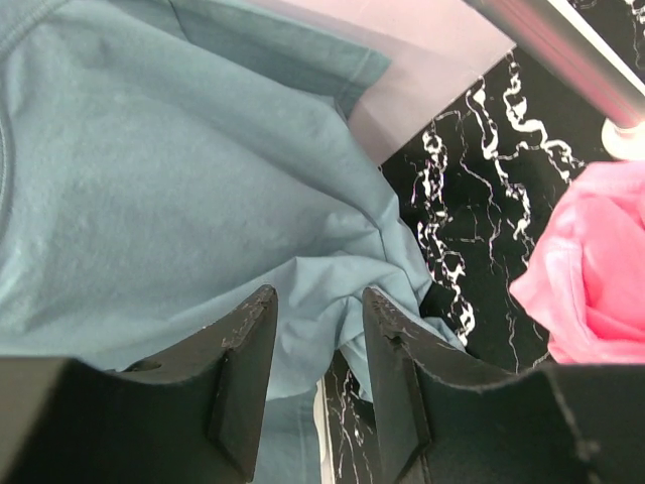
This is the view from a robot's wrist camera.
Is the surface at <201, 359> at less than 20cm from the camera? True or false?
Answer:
true
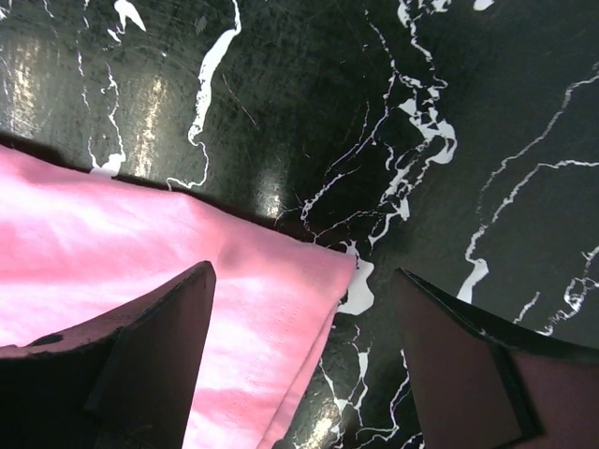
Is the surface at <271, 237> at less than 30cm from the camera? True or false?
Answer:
true
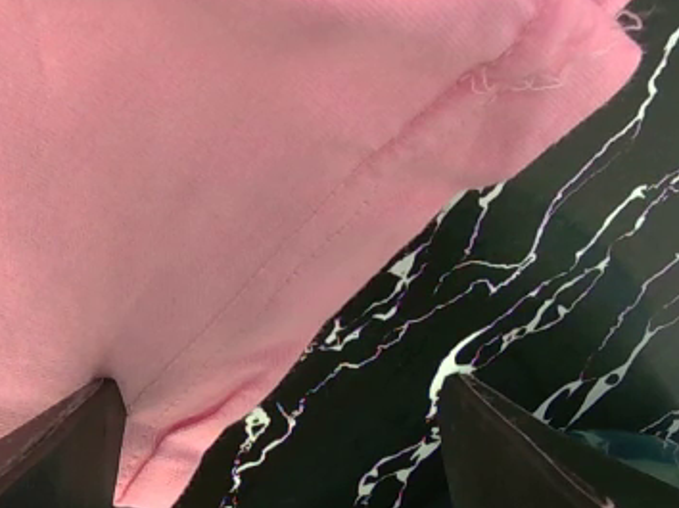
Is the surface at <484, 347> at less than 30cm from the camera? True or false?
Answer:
true
